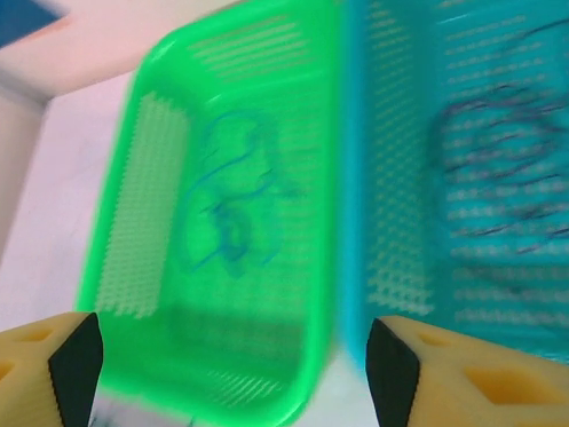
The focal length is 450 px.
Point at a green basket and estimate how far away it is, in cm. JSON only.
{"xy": [208, 277], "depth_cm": 47.4}
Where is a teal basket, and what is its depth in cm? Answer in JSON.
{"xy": [467, 237], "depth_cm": 33.8}
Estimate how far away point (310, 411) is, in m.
0.37
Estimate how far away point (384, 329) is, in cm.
8.5
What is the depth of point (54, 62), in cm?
75.3
